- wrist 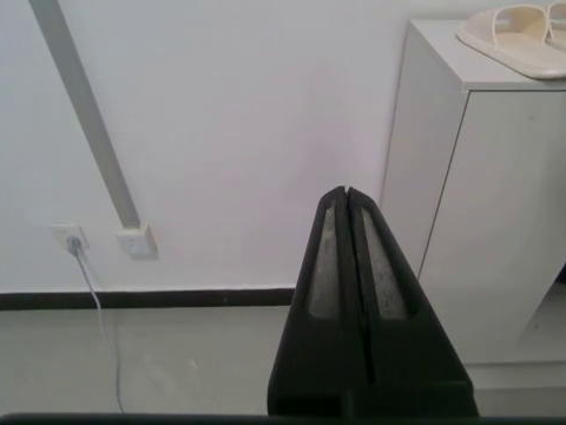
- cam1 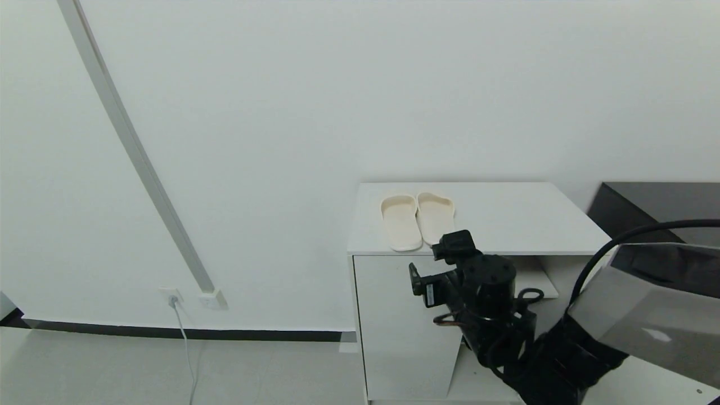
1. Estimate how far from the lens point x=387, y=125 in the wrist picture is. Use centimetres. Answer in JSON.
{"estimate_cm": 69.4}
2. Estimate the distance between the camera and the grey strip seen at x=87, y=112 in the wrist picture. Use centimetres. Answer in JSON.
{"estimate_cm": 68.7}
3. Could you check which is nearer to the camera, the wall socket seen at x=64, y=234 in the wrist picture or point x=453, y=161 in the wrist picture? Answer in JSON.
{"estimate": "point x=453, y=161 in the wrist picture"}
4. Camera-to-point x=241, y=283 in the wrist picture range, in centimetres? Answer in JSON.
{"estimate_cm": 98.1}
